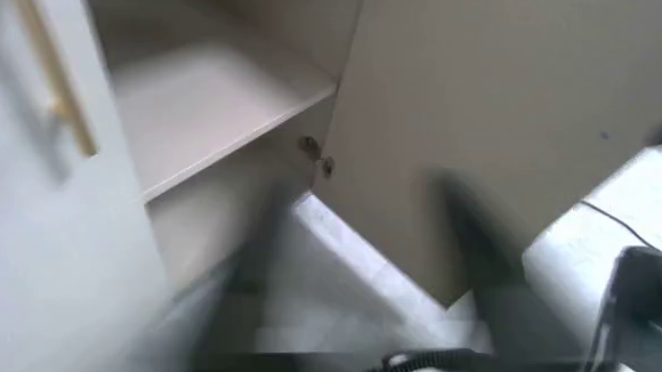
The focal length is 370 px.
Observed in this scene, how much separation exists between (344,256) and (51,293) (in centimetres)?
60.9

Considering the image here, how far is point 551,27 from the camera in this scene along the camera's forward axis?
38.4cm

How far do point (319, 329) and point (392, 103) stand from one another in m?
0.502

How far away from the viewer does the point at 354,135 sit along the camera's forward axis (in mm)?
667

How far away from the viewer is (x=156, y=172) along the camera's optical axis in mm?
419

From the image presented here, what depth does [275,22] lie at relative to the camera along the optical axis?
659mm

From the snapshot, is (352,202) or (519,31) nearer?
(519,31)

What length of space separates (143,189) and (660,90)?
0.528m

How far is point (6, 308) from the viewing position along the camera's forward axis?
354 mm

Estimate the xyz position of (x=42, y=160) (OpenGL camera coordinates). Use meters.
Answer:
(-0.222, 0.020, -0.284)

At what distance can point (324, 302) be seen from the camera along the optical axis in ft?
2.705

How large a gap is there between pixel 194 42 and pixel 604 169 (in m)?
0.606

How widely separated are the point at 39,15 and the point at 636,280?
1.919 feet

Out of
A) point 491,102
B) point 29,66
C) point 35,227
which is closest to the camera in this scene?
point 29,66

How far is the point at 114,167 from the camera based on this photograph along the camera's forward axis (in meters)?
0.345

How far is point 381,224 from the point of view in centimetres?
73.4

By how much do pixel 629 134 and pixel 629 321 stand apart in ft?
0.655

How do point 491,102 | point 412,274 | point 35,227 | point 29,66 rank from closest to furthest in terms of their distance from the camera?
1. point 29,66
2. point 35,227
3. point 491,102
4. point 412,274

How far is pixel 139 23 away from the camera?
609 millimetres

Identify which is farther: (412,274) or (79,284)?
(412,274)

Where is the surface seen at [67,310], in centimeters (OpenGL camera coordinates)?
(-31.4, -14.9, -43.5)

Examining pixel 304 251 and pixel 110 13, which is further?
pixel 304 251

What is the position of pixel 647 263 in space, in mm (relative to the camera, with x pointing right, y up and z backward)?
(370, -90, -421)
